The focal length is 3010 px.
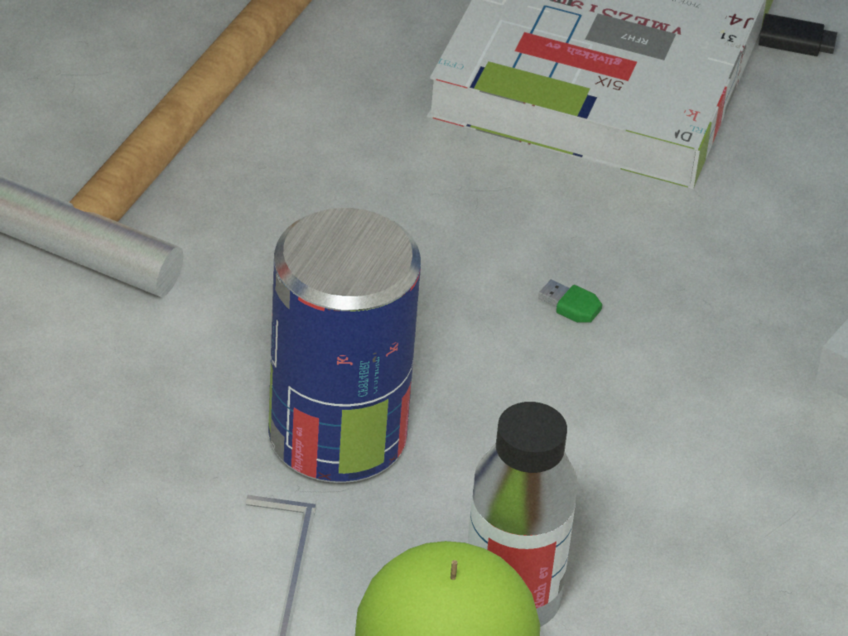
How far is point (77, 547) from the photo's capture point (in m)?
1.378

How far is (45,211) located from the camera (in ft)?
4.917

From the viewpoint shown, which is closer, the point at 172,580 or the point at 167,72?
the point at 172,580

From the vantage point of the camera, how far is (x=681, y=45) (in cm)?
161.7

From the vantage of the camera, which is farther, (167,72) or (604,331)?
(167,72)

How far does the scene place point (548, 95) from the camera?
5.187 ft

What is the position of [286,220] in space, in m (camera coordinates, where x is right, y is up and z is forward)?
(-0.071, 0.050, 1.542)

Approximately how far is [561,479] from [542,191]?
11.71 inches

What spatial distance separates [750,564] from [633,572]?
0.056 meters

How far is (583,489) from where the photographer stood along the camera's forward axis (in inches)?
55.99

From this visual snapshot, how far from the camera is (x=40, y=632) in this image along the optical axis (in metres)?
1.342

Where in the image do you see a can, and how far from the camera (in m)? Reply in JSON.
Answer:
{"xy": [342, 344], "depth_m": 1.345}

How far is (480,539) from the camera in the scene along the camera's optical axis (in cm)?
132.7

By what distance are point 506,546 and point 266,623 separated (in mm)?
118

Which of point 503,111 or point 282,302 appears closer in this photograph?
point 282,302

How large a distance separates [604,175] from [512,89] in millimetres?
66

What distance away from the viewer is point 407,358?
54.29 inches

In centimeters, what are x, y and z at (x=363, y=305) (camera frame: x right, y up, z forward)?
(-2.7, 0.6, 133.1)

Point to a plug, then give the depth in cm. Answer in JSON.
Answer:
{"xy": [796, 36], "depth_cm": 165.6}
